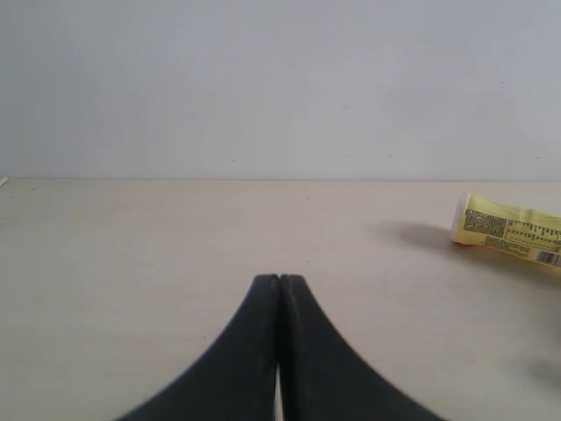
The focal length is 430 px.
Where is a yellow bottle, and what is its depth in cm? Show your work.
Position in the image: (507, 231)
Endpoints: (505, 253), (518, 207)
Size in pixels = √((518 − 505)² + (253 − 207)²) = 48 px
Physical size ≈ 5.7 cm
Distance = focal length × physical size ÷ size in pixels = 430 × 5.7 ÷ 48 = 51.1 cm
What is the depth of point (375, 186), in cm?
70.8
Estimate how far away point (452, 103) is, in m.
0.672
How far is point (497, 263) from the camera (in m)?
0.511
